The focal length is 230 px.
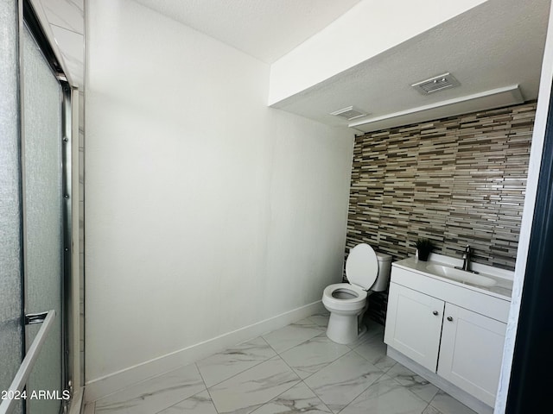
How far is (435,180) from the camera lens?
7.14ft

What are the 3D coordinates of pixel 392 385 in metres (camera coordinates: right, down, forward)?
(0.88, 1.36, 1.73)

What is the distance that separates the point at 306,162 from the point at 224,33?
1.32 meters

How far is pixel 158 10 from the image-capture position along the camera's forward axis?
4.83 ft

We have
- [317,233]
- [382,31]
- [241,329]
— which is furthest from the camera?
[317,233]

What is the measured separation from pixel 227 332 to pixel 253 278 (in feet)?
1.67

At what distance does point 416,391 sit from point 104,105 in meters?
2.89

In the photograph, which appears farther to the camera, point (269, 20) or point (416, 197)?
point (416, 197)

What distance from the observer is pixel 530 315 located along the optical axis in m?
0.56

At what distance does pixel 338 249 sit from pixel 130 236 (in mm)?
2247

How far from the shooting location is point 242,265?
6.78ft

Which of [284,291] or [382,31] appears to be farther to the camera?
[284,291]

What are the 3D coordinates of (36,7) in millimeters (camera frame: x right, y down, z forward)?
(-735, -613, 699)

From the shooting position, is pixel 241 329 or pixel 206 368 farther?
pixel 241 329

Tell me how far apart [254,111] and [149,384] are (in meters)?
2.24

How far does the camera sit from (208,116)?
175 centimetres

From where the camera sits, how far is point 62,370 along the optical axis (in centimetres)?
124

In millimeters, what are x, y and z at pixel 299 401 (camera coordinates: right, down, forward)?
(155, 1318, 1543)

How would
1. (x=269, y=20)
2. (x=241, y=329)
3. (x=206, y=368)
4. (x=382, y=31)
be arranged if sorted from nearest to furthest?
(x=382, y=31)
(x=269, y=20)
(x=206, y=368)
(x=241, y=329)

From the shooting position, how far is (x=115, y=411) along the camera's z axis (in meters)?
1.40

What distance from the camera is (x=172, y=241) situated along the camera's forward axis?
65.7 inches

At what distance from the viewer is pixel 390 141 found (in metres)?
2.51

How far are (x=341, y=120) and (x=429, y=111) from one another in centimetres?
78
